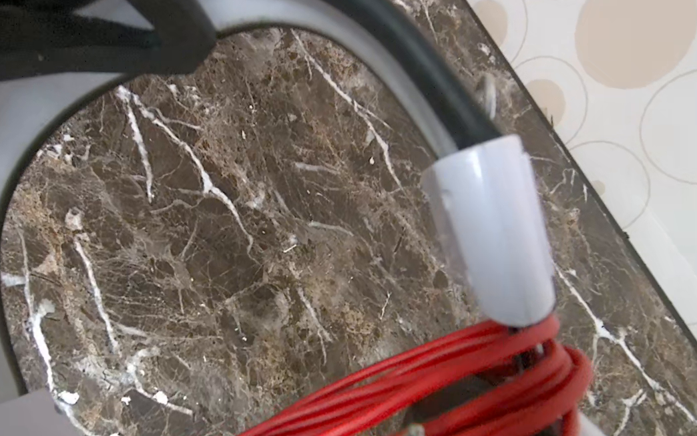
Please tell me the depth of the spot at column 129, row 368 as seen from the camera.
Roughly 294 millimetres
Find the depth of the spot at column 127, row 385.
Roughly 289 millimetres
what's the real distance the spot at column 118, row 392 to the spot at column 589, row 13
Roughly 546 millimetres
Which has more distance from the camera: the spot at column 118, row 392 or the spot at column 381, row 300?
The spot at column 381, row 300
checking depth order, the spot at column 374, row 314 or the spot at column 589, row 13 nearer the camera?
The spot at column 374, row 314
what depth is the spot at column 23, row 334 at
Roughly 278 millimetres
